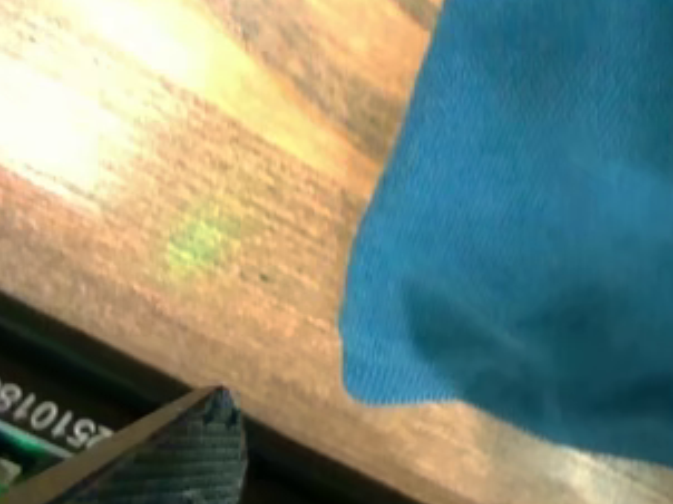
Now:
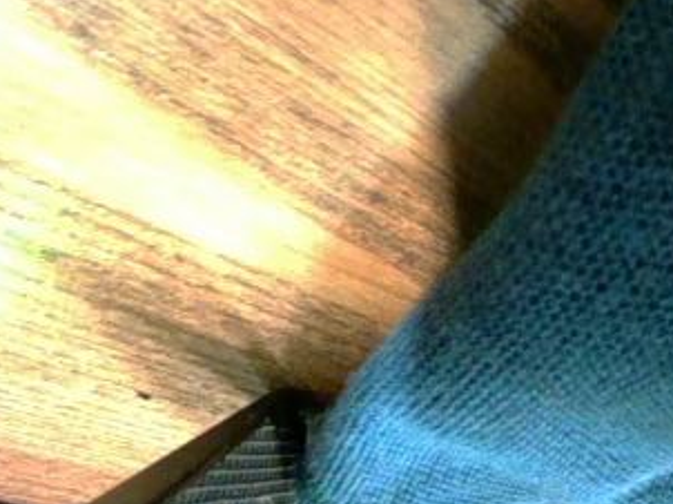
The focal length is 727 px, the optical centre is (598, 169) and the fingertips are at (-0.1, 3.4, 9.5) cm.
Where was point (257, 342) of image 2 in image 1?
[326, 234]
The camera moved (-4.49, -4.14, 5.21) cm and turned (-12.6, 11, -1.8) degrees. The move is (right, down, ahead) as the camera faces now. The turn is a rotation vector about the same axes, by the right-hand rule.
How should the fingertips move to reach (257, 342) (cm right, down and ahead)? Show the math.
Same point in image 1: (326, 234)
Lens distortion: small
Corrected for the turn = (326, 234) rotated by (12.6, -11, 1.8) degrees = (150, 59)
Parallax in y = 59 - 342 = -283 px
Pixels from centre = 59 - 169 = -110 px
Depth = (focal length * move down - pixels from centre * move ahead) / parallax = (727 * (-4.14) - (-110) * 5.21) / (-283) = (-3009.78 - (-573.1)) / (-283) = -2436.68 / (-283) = 8.6 cm
Right of the camera = (x - centre x) * depth / focal length = (257 - 598) * 8.6 / 727 = -4.0 cm
Down from the camera = (y - centre y) * depth / focal length = (342 - 169) * 8.6 / 727 = 2.0 cm
Offset = (right, down, depth) - fingertips = (-4.0, 2.0, 8.6) - (-0.1, 3.4, 9.5) = (-3.9, -1.4, -0.9) cm
Between the fingers? maybe
